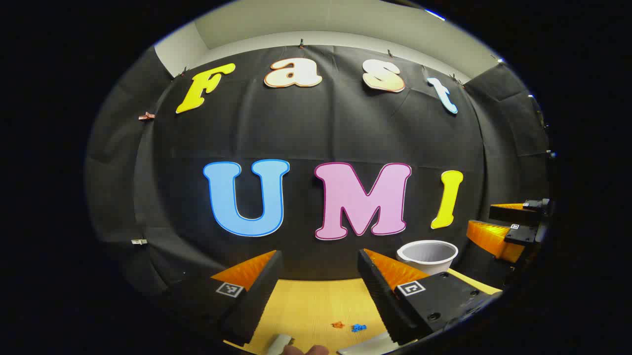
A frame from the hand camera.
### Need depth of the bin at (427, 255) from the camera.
The depth is 46.2 centimeters.

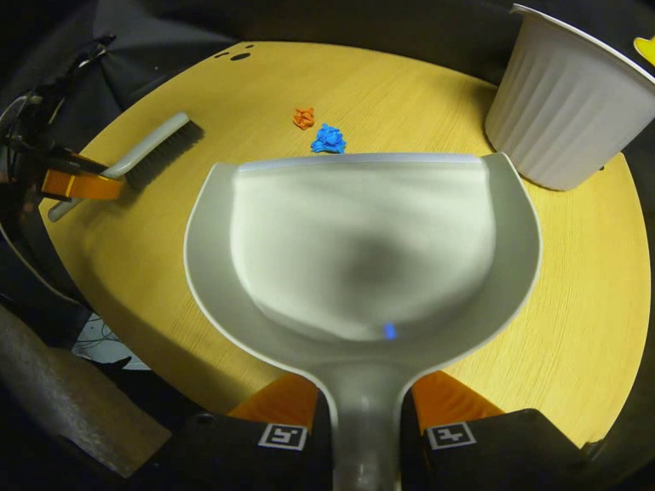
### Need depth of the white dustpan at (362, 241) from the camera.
The depth is 17.1 centimeters.

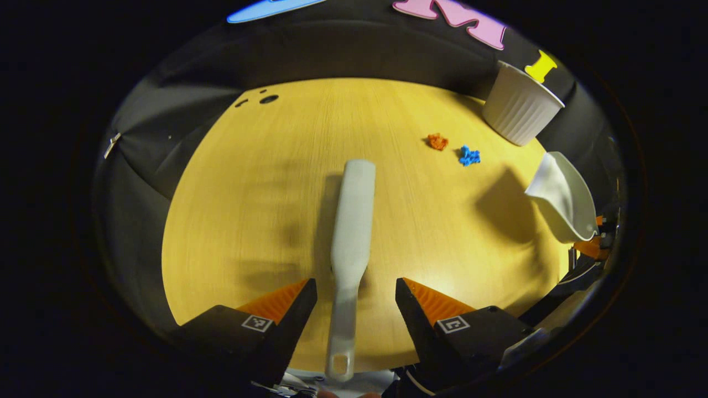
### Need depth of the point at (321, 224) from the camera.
The depth is 21.9 centimeters.

